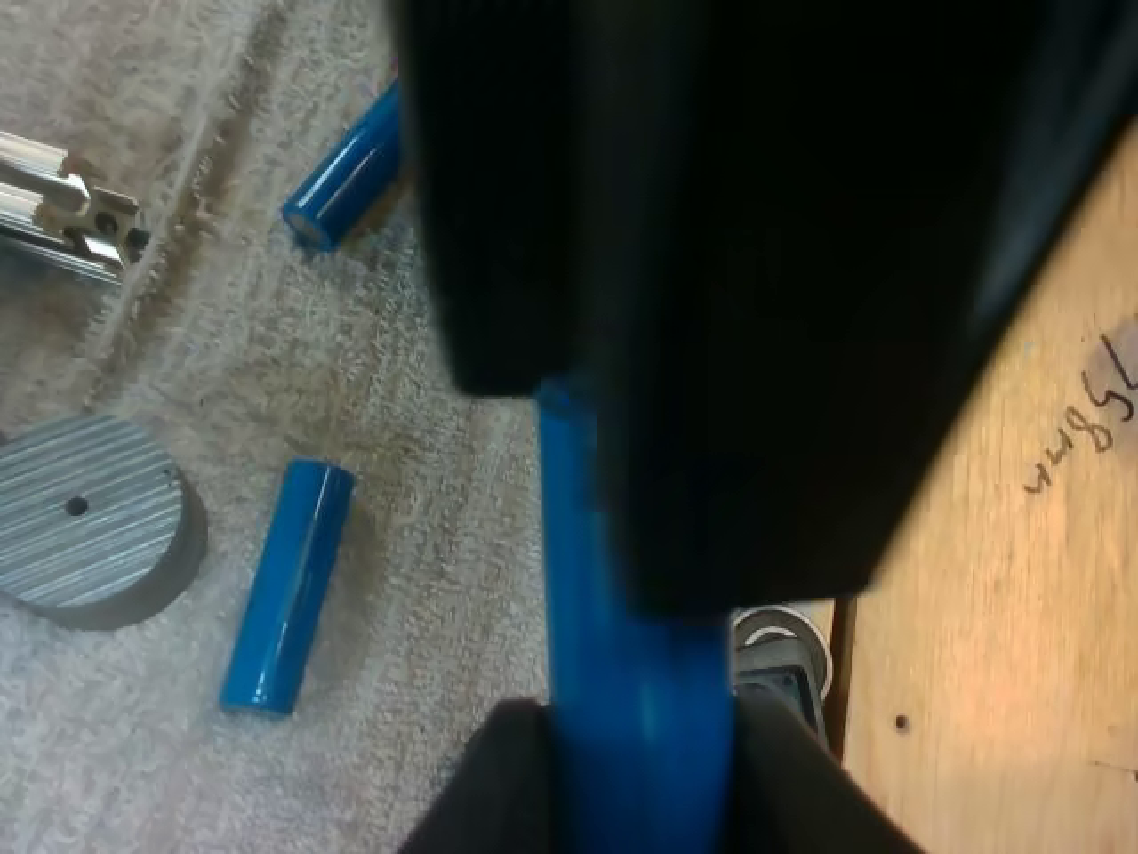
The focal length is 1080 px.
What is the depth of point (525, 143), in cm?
6.3
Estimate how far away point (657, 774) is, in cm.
8.7
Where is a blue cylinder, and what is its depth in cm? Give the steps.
Location: (294, 570)
Edge pixels: (255, 709), (322, 464)
Size in pixels = sqrt((322 - 255)^2 + (709 - 464)^2) = 254 px
Actual size: about 6.4 cm
Distance from the camera = focal length * actual size / size in pixels = 1080 * 6.4 / 254 = 27.2 cm
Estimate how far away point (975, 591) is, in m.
0.314
